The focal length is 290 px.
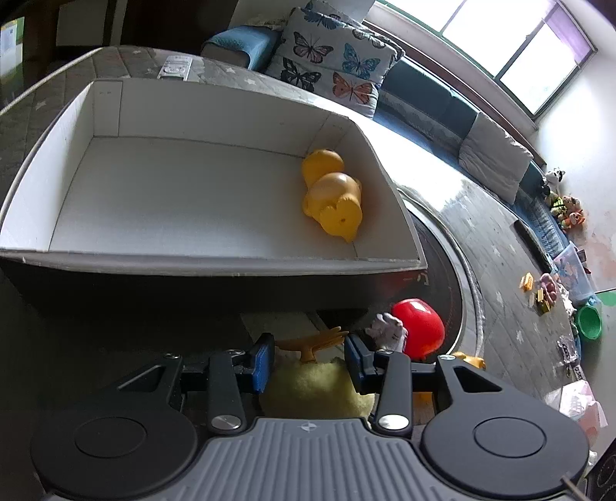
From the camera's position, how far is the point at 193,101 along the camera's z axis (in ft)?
0.709

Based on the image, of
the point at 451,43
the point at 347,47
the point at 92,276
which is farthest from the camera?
the point at 451,43

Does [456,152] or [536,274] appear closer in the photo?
[536,274]

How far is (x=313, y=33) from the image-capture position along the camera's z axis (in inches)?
42.64

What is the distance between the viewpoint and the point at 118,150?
0.212 metres

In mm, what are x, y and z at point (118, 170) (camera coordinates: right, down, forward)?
(-171, -91, 203)

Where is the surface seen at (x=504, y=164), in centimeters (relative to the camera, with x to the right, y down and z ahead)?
(138.5, -76.0, 158.9)

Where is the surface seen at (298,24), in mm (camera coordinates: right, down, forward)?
(-59, -1262, 1059)

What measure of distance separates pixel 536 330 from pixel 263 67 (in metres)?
1.479

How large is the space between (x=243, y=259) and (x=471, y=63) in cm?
276.4

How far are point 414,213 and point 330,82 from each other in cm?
122.1

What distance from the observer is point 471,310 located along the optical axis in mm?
319

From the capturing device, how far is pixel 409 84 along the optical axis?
142.6 centimetres

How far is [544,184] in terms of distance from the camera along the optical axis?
172.0 centimetres

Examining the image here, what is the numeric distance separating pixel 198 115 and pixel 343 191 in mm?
158

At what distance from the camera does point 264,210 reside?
0.249 metres

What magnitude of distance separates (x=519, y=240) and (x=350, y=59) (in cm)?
123.1

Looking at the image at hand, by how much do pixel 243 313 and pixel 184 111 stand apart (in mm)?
197

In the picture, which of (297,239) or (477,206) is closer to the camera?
(297,239)

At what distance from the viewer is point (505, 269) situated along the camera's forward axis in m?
0.419

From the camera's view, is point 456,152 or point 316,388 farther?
point 456,152

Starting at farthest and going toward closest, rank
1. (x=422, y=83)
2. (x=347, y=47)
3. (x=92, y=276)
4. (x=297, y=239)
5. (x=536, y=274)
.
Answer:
(x=422, y=83), (x=347, y=47), (x=536, y=274), (x=297, y=239), (x=92, y=276)

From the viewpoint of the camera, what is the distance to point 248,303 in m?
0.178
